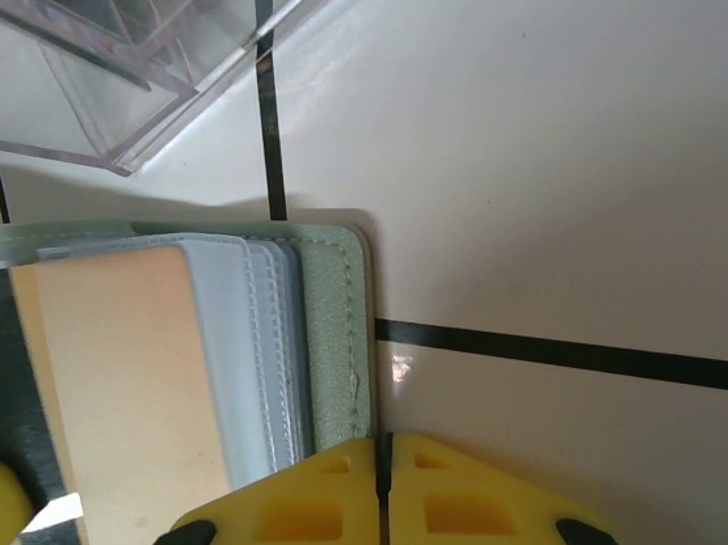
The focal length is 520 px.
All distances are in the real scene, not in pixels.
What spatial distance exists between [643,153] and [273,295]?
5.9 cm

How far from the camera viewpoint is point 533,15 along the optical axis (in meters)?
0.067

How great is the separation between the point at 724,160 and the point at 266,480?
0.072m

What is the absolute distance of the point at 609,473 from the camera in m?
0.076

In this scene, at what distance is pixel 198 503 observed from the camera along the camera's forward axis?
108 millimetres

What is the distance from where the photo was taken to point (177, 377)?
101 mm

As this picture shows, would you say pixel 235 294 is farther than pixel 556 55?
Yes

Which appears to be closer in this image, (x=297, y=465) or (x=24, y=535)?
(x=297, y=465)

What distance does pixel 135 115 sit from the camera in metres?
0.110

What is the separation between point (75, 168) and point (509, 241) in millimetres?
106

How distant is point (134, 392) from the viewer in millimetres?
104

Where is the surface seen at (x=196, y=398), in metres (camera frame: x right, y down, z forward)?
(-0.033, 0.025, 0.101)

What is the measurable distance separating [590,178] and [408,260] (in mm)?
30

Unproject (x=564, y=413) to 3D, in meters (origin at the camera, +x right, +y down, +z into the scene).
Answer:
(0.030, 0.021, 0.077)

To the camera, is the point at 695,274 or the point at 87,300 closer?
the point at 695,274

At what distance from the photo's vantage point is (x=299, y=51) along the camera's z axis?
0.086 metres

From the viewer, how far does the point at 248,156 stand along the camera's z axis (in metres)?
0.097

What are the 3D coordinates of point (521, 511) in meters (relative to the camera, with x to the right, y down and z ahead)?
(0.020, 0.030, 0.064)

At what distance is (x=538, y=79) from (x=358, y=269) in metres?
0.040

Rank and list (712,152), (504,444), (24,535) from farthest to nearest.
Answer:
(24,535), (504,444), (712,152)

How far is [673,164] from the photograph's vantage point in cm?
6.3

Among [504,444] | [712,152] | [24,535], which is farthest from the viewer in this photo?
[24,535]
